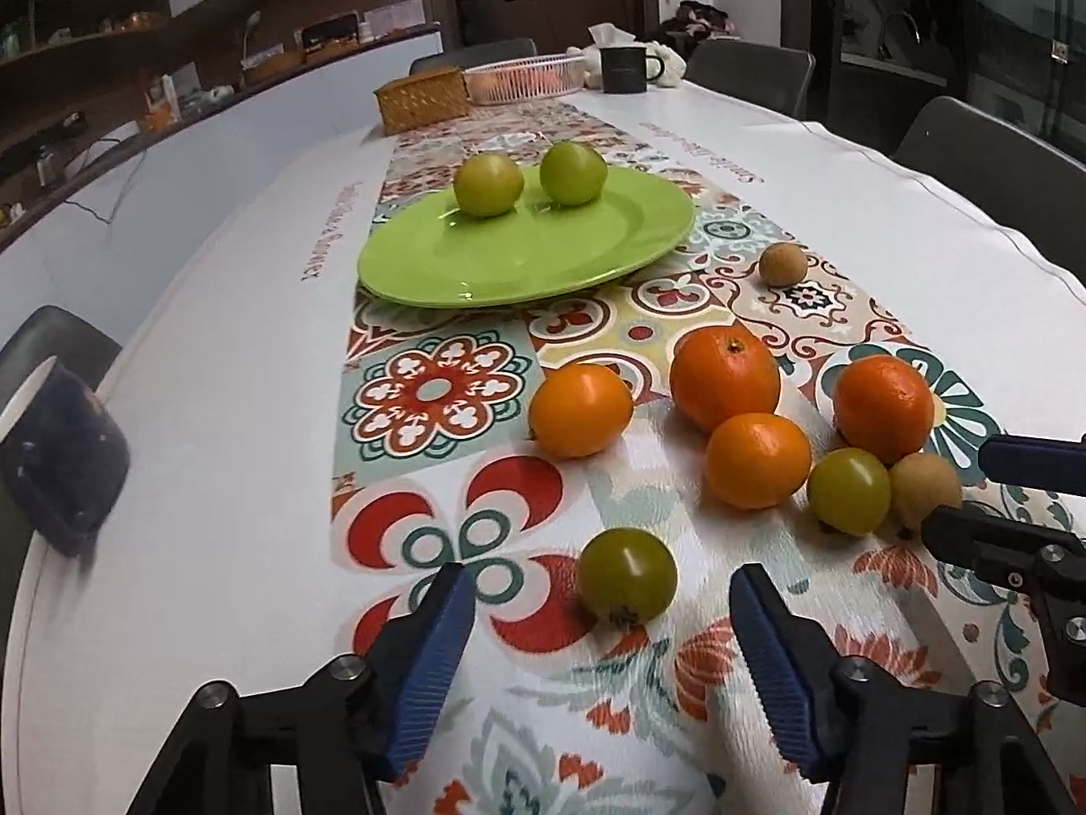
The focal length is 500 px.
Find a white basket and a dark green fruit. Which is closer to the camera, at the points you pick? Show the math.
White basket: pixel (527, 77), depth ≈ 71.1 cm
Dark green fruit: pixel (628, 575), depth ≈ 12.7 cm
Depths: 12.7 < 71.1
Answer: dark green fruit
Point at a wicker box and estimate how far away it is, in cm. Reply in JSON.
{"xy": [423, 100], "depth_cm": 67.1}
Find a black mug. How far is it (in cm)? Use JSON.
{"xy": [624, 69], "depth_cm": 70.9}
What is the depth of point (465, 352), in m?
0.23
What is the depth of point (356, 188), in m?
0.48
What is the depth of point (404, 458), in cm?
19.0
